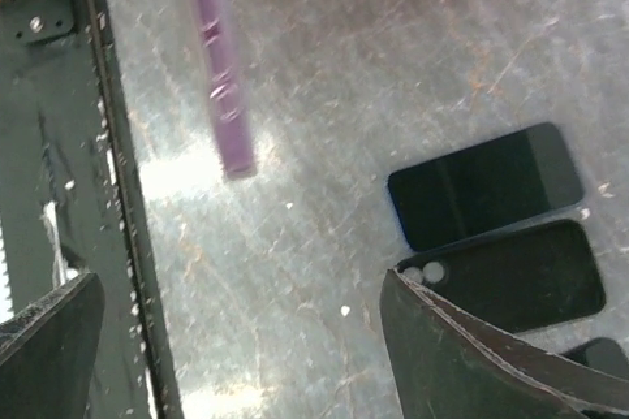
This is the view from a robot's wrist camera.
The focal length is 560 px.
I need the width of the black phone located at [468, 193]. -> 6.8cm.
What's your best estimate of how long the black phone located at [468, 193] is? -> 14.3cm.
